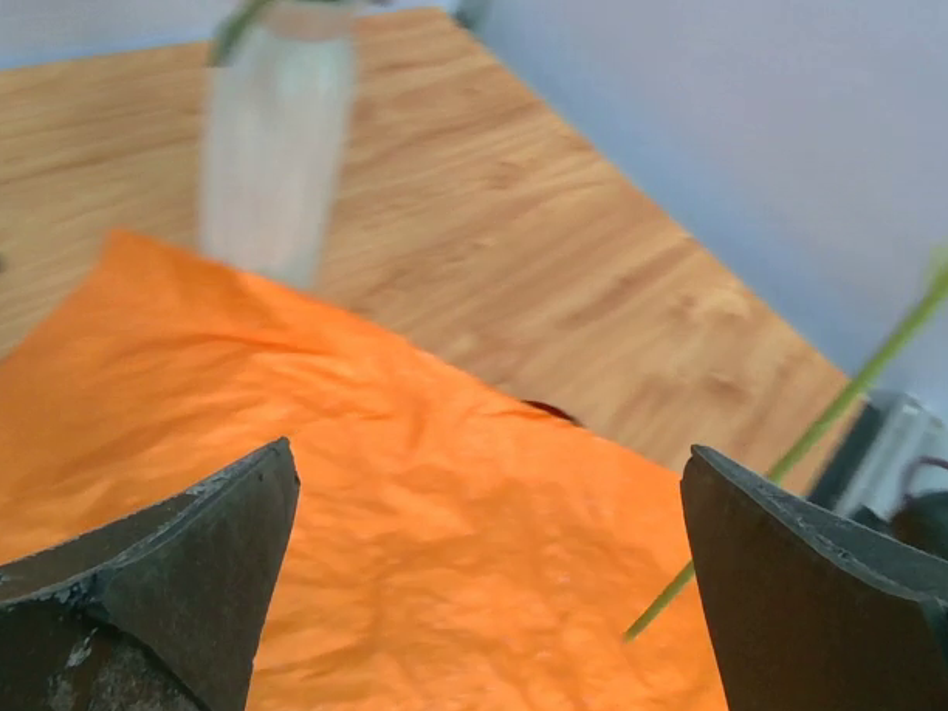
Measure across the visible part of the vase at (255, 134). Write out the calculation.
True size ≈ 7.8 cm
Opposite edges: (205, 128), (343, 146)
Size in pixels = sqrt((343 - 205)^2 + (146 - 128)^2) = 139 px
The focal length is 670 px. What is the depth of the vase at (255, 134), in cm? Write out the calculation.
Distance from the camera = focal length * true size / size in pixels = 670 * 7.8 / 139 = 37.6 cm
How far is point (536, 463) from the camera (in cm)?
50.4
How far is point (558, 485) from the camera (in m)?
0.505
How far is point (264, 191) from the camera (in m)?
0.400
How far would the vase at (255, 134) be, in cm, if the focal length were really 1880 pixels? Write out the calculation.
Distance from the camera = focal length * true size / size in pixels = 1880 * 7.8 / 139 = 105.5 cm
